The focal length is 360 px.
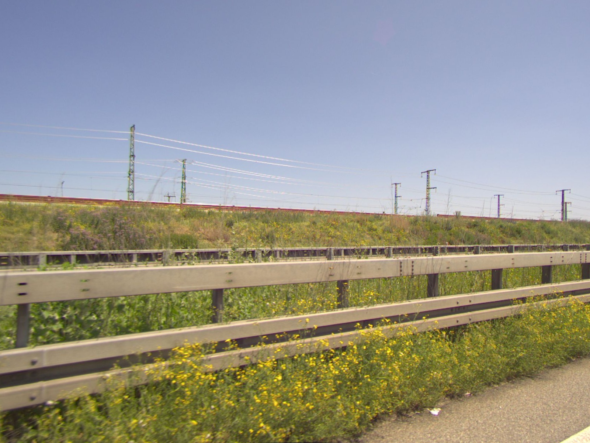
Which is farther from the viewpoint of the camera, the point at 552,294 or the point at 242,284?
the point at 552,294

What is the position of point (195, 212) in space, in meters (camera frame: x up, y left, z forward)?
(0.77, 8.49, 31.23)

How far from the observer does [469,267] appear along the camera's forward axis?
14.6 feet

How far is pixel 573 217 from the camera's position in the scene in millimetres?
63171

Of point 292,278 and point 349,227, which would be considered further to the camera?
point 349,227

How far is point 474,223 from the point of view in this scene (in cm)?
4517

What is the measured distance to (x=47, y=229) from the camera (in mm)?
22345

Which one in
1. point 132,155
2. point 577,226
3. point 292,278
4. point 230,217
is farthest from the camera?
point 577,226

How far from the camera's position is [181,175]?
68.0 m

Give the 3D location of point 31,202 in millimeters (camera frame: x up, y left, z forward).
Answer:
(1361, 19287, 26842)

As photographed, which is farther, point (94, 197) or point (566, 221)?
point (566, 221)

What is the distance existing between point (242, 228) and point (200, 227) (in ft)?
11.1

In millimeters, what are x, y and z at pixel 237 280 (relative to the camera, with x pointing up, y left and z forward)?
(-457, 464, 2923)

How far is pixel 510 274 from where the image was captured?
723 cm

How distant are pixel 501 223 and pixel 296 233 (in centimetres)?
3123

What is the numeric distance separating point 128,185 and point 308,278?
43667mm

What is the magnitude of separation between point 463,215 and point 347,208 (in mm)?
15781

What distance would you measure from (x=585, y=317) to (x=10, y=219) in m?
27.4

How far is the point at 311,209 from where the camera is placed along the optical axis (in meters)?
37.7

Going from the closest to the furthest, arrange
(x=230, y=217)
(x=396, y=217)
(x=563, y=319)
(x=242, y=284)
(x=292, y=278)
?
(x=242, y=284)
(x=292, y=278)
(x=563, y=319)
(x=230, y=217)
(x=396, y=217)

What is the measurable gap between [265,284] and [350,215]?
34.6 metres

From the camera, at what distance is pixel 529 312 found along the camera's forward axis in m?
4.26

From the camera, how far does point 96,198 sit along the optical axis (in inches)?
1182
